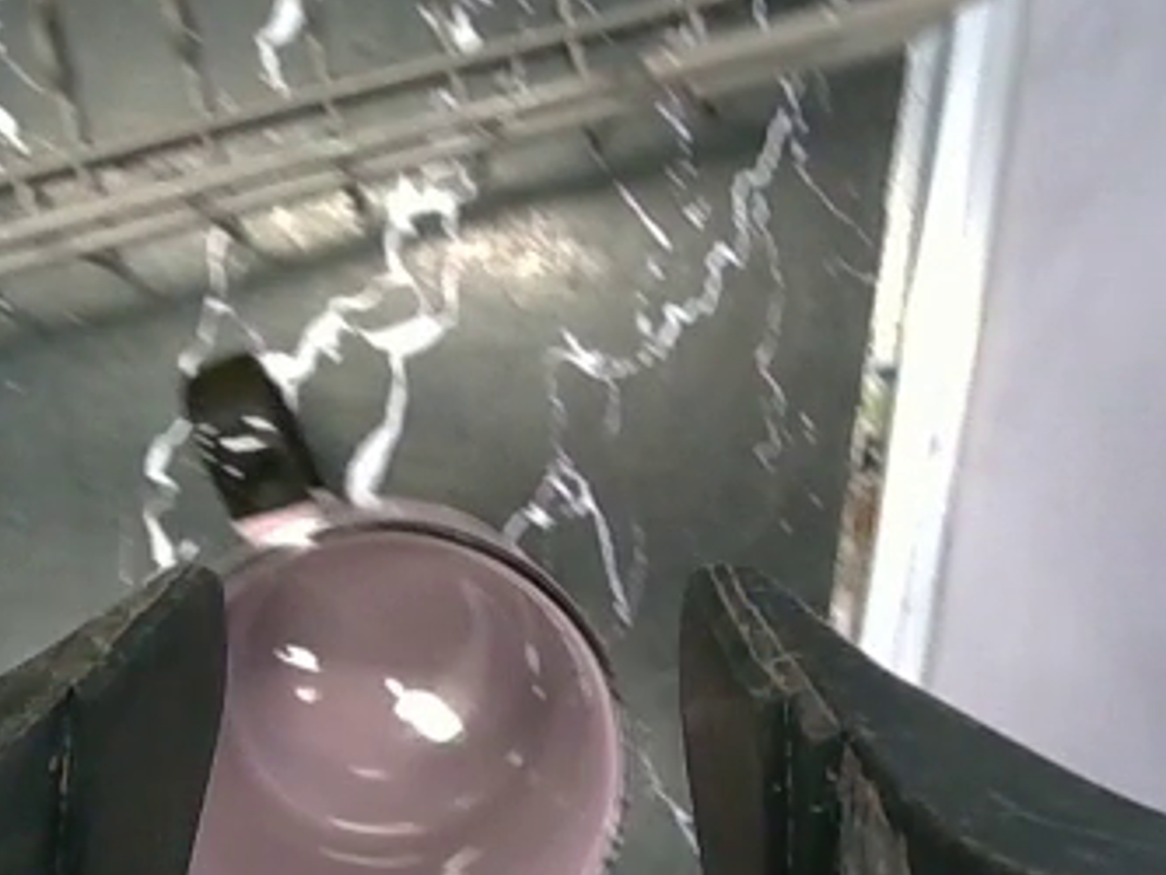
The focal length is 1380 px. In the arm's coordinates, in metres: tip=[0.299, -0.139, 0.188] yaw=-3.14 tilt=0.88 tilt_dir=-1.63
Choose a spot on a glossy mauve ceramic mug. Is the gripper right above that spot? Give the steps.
Glossy mauve ceramic mug: at (421, 768)
Going straight down, the gripper lands at: (428, 526)
Gap right in the picture ≈ 0.001 m
Gap up in the picture ≈ -0.061 m
Picture right, in the arm's axes = (cos(yaw), sin(yaw)) = (cos(-3.14), sin(-3.14)) = (-1.000, -0.002)
Picture up, in the arm's axes = (-sin(yaw), cos(yaw)) = (0.002, -1.000)
Move = gap right * picture right + gap up * picture up = 0.001 * (-1.000, -0.002) + (-0.061) * (0.002, -1.000) = (-0.001, 0.061) m
Goal = tip + move = (0.299, -0.139) + (-0.001, 0.061) = (0.298, -0.078) m
Length of the move = sqrt((-0.001)^2 + 0.061^2) = 0.061 m
Lined up (within 0.02 m)? 0.061 >= 0.02, so no
